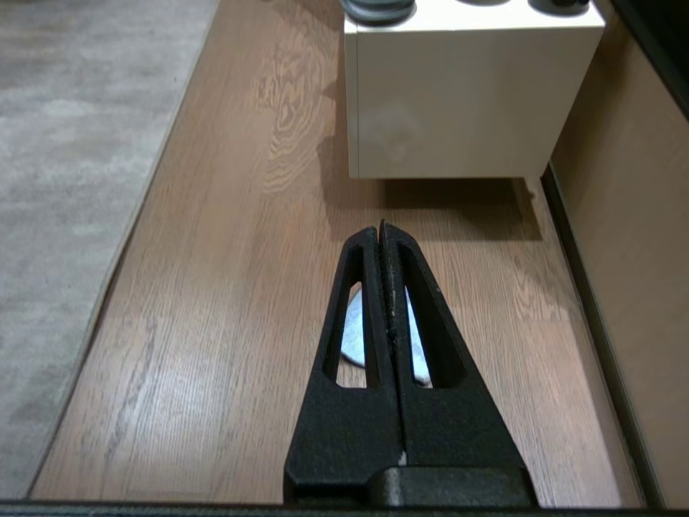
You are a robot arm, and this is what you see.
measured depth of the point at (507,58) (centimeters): 71.5
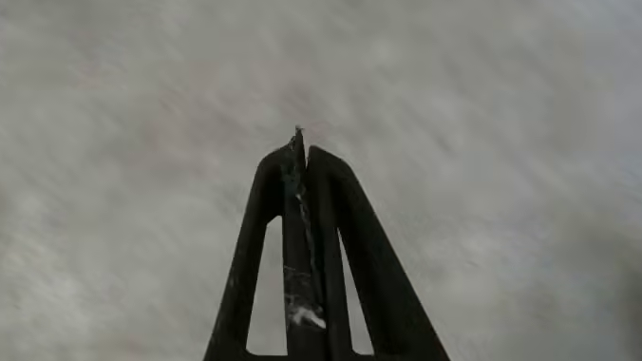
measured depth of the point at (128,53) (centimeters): 36.1
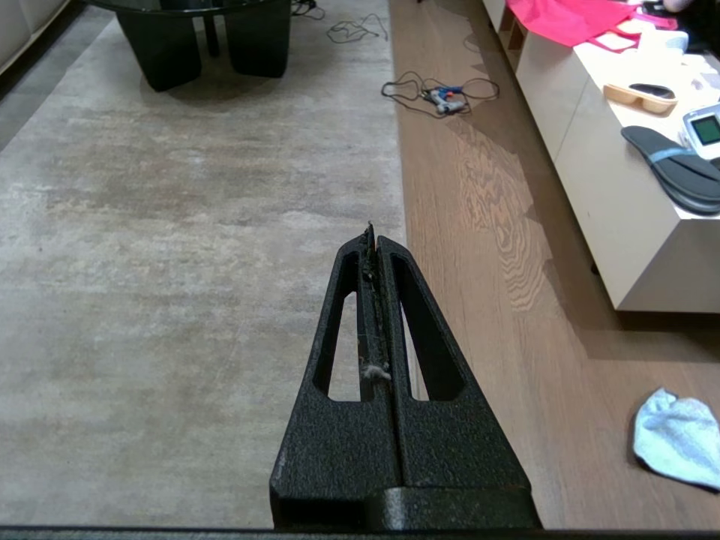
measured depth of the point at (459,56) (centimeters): 225.7
